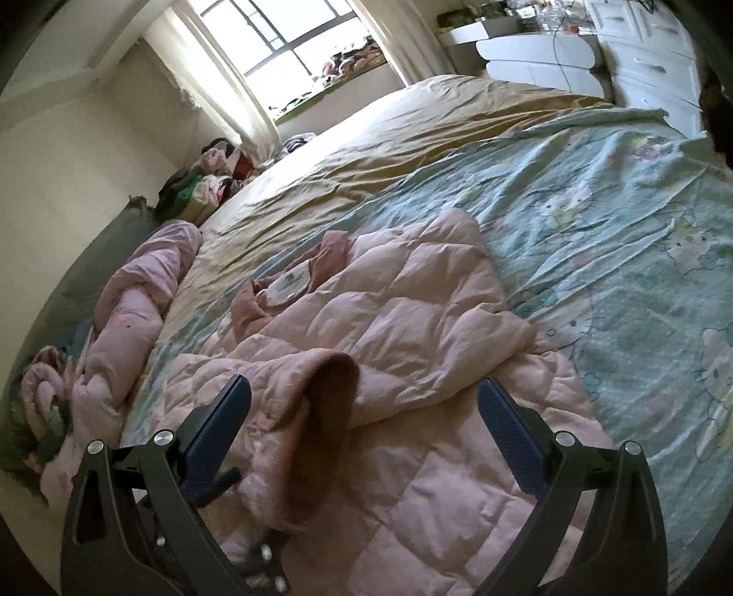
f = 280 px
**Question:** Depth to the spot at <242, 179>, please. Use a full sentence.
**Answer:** As far as I can tell, the spot at <242, 179> is 2005 millimetres from the camera.

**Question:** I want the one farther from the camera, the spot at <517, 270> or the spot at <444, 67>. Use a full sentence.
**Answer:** Between the spot at <517, 270> and the spot at <444, 67>, the more distant from the lens is the spot at <444, 67>.

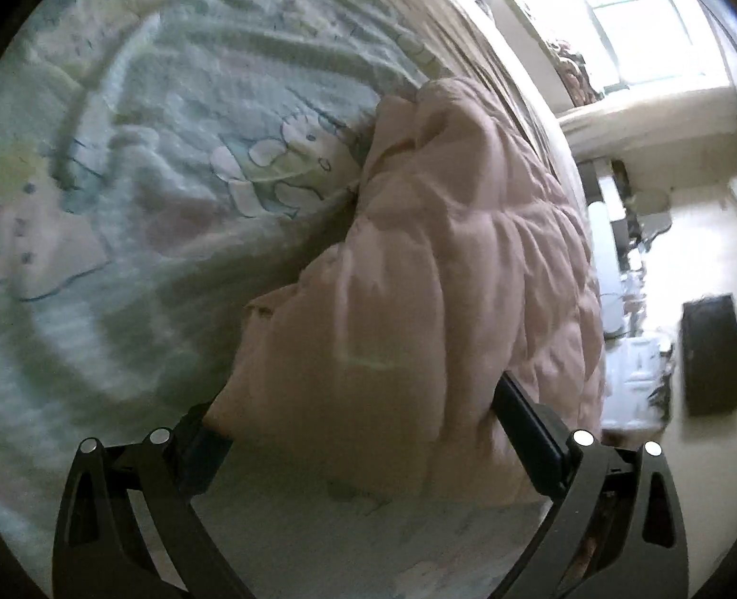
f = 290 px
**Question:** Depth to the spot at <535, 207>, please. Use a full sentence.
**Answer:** As far as I can tell, the spot at <535, 207> is 148 millimetres from the camera.

